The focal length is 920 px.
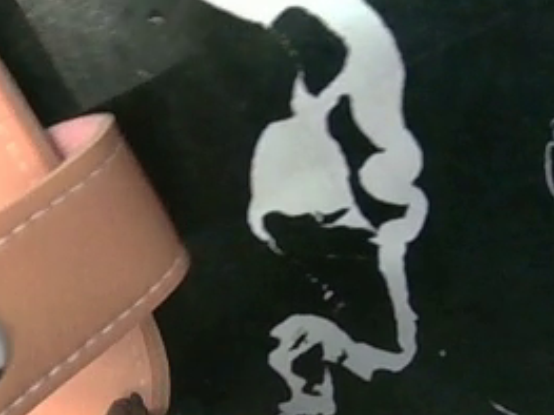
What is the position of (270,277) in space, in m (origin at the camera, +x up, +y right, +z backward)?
(-0.010, -0.001, -0.126)

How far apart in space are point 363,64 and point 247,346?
0.049 metres

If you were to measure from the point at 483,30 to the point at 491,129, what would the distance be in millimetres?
11

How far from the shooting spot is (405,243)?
116mm

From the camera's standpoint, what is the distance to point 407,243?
116 millimetres

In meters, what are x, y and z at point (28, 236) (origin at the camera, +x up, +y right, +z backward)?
(-0.003, -0.029, -0.105)

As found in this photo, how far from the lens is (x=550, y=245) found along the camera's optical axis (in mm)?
110

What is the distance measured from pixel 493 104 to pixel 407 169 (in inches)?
0.50

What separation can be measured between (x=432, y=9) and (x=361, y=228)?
30 mm

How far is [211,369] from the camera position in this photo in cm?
14.0

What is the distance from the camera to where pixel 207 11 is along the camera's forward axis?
0.348 ft

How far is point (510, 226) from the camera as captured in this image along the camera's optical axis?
0.110 m

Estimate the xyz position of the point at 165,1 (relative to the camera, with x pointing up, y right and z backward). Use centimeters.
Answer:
(2.3, -1.3, -10.7)

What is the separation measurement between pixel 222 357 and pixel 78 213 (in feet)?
0.129

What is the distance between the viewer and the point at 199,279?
0.130 metres

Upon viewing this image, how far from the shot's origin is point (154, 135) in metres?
0.118

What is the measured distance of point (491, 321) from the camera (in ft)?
0.390
